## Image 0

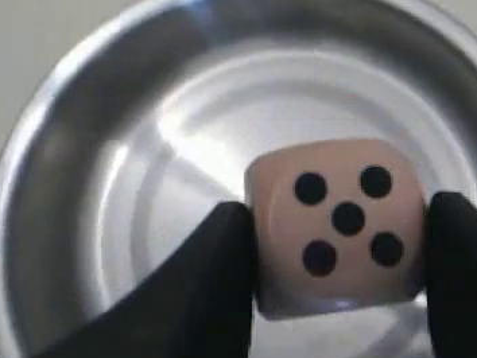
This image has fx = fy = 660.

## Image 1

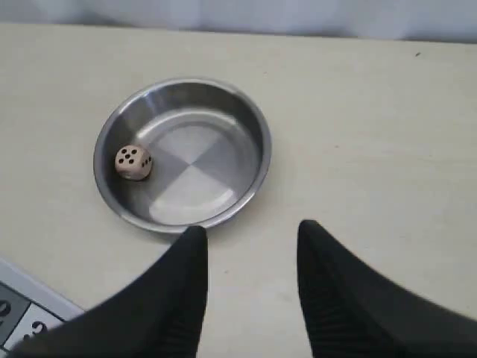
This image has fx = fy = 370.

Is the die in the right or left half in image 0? right
